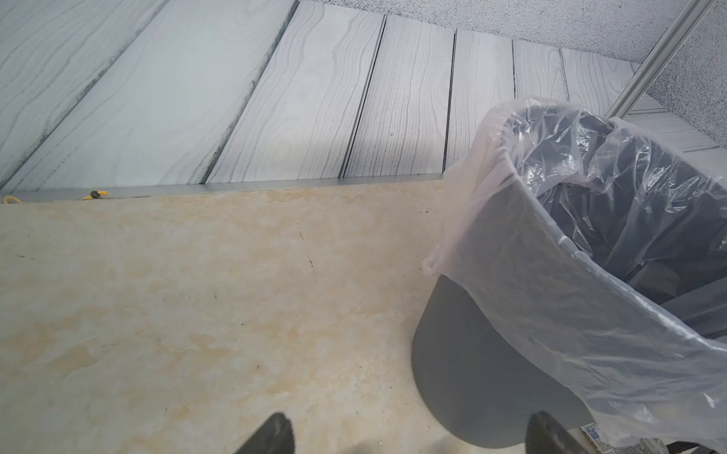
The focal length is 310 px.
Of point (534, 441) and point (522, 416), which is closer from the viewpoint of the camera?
point (534, 441)

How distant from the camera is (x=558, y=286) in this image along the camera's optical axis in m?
0.150

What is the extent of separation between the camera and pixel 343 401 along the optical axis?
34.0cm

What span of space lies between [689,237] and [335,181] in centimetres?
45.2

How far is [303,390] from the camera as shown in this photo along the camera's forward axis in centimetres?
34.0

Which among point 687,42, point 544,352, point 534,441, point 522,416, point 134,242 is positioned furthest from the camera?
point 687,42

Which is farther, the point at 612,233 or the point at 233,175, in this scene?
the point at 233,175

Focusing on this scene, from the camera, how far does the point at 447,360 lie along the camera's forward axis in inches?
10.70

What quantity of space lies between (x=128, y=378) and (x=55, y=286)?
128mm

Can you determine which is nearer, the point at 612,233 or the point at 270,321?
the point at 612,233

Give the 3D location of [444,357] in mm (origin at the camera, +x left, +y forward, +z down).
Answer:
(-75, 275, 112)

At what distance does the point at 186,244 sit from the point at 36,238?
0.465ft

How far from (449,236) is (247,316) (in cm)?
27.3

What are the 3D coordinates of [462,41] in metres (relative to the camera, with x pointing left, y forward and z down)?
(-0.217, 0.667, -0.375)

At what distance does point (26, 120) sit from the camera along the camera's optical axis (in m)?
0.422

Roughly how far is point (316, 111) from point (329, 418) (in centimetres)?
42.7

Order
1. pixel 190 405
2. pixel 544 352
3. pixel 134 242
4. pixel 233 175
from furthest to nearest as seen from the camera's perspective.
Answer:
pixel 233 175, pixel 134 242, pixel 190 405, pixel 544 352

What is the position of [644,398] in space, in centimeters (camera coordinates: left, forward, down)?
(-14.7, 14.5, 8.4)

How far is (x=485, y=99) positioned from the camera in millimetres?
613

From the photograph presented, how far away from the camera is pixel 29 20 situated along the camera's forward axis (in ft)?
1.511

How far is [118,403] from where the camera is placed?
304mm

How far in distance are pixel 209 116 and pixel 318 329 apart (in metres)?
0.336

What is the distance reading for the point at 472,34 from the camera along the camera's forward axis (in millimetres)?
696
